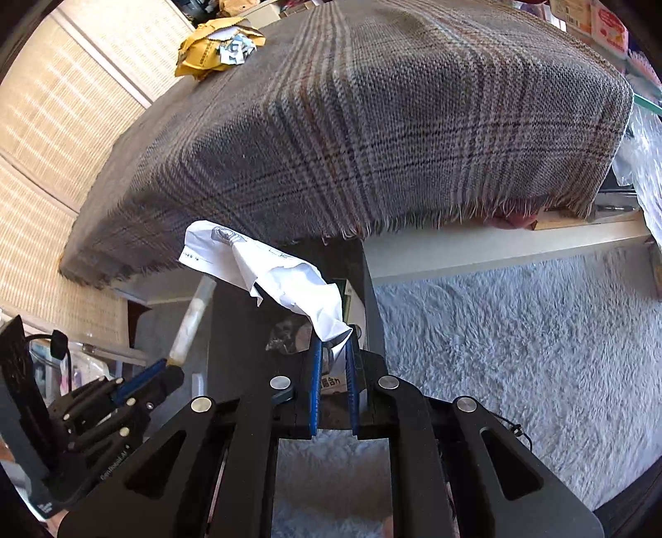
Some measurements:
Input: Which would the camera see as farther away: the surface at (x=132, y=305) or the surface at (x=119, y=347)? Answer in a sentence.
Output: The surface at (x=132, y=305) is further away.
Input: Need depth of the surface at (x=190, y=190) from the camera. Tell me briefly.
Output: Estimated at 18.5cm.
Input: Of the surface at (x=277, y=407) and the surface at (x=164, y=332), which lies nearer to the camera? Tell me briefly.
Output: The surface at (x=277, y=407), it seems.
